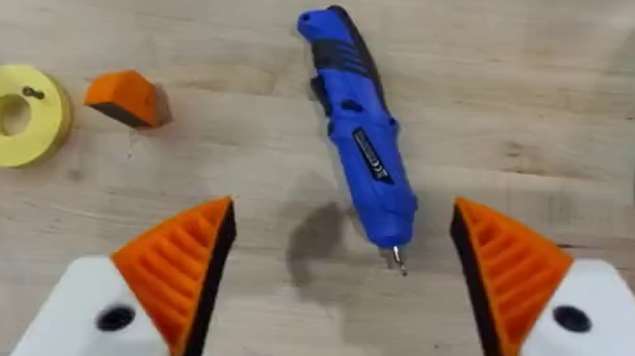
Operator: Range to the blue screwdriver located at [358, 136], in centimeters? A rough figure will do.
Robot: 37 centimeters
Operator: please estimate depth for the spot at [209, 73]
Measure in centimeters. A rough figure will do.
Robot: 43 centimeters
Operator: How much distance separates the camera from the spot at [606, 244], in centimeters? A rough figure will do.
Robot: 40 centimeters
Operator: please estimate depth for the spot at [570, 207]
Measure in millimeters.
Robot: 401 millimeters
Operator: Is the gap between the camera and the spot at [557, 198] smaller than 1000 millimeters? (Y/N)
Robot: Y
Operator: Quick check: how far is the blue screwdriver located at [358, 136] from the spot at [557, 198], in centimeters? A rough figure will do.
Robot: 18 centimeters
